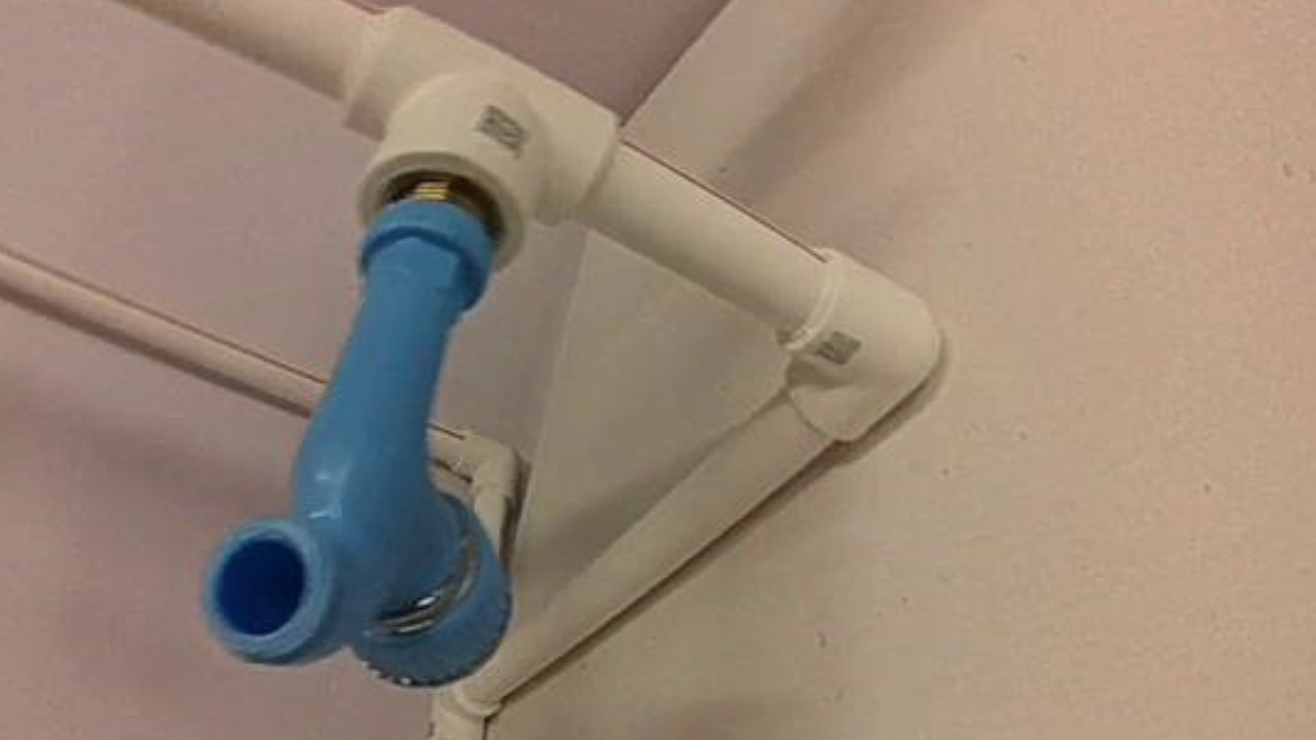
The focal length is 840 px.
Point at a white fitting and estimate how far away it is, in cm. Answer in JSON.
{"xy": [773, 441], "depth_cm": 27.5}
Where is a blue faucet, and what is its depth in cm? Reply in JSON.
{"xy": [380, 569], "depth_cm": 12.0}
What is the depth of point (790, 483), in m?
0.30
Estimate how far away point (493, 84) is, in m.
0.17
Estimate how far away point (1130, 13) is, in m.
0.20
